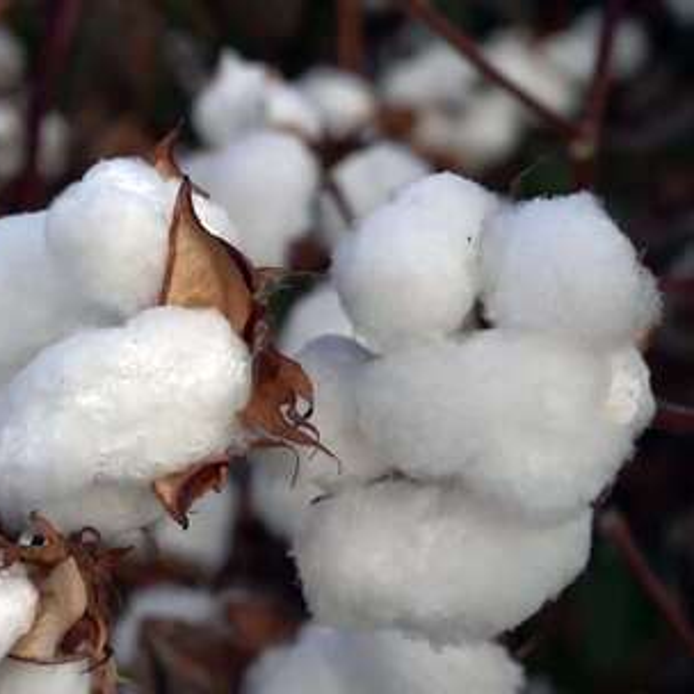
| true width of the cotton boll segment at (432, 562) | 21 millimetres |
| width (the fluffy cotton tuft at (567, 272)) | 26 millimetres |
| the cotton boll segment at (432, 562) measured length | 39 millimetres |
